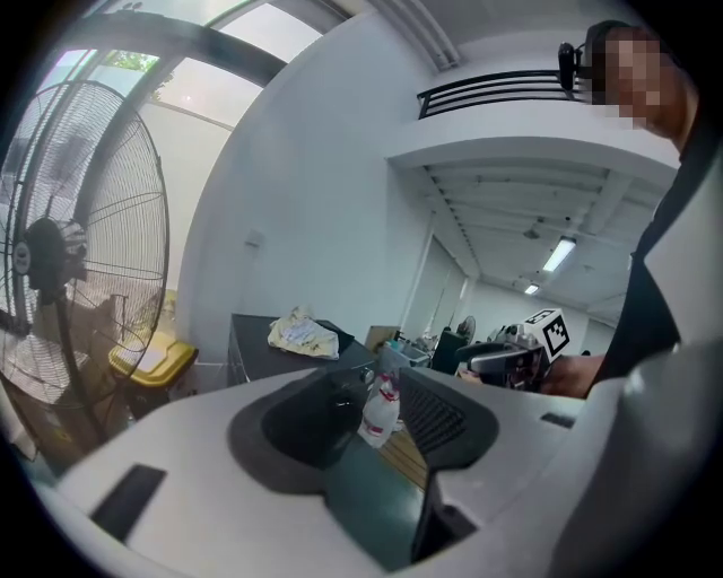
### Report the point-to-point distance between the point at (496, 217) and the machine at (254, 351). In feet, please. Round it.
about 10 feet

### From where this photo was taken, how far away is the point at (390, 257) (feet)? Round it.
about 6 feet

### Tell me how far into the scene the point at (269, 292) sits, measured from the camera. In feet, please. Round it.
about 3 feet

### how far is the point at (453, 253) from the point at (269, 292) in real life
In feet, please. Round it.
about 12 feet

### Assess if the point at (445, 256) is at a larger distance from the camera than the machine at (254, 351).
yes

### Kindly provide the distance between the point at (261, 264) and the point at (390, 257). In feet, please. Round it.
about 4 feet

### Estimate the distance between the camera and the point at (496, 217). In feet, please. Round it.
about 7 feet

### The point at (445, 256) from the point at (408, 421), distance (feet)? Round it.
about 12 feet

